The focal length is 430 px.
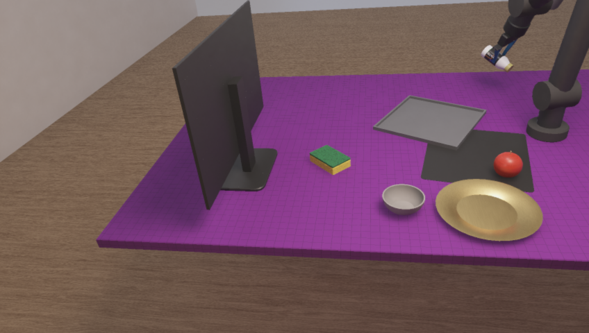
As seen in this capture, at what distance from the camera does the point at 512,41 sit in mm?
1439

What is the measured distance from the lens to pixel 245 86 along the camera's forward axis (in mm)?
1273

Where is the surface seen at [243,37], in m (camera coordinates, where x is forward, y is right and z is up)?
(1.244, -0.146, 0.369)

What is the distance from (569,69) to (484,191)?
0.42 metres

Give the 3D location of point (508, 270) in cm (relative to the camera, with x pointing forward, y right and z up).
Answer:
(170.5, 84.1, -40.8)

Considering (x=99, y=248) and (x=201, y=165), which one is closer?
(x=201, y=165)

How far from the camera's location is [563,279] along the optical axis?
164.4 cm

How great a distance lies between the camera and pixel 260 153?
1340mm

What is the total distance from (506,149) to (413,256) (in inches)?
20.98

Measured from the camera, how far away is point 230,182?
47.99 inches

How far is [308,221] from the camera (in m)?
1.06

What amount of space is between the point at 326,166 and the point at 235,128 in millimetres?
277

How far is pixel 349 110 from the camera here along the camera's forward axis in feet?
5.13

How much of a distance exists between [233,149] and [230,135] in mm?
44

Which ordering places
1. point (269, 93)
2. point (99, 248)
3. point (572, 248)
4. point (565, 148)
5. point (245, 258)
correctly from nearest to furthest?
1. point (572, 248)
2. point (565, 148)
3. point (269, 93)
4. point (245, 258)
5. point (99, 248)

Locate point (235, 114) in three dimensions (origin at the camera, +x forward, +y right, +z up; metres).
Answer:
(1.160, -0.159, 0.140)

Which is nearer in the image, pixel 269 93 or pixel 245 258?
pixel 269 93

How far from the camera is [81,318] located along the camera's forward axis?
168.1cm

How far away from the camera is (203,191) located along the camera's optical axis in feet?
3.25

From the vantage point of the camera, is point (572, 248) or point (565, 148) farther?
point (565, 148)

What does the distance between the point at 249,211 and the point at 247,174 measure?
0.523ft

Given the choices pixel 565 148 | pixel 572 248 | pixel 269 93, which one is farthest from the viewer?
pixel 269 93

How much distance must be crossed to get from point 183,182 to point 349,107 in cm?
66.8
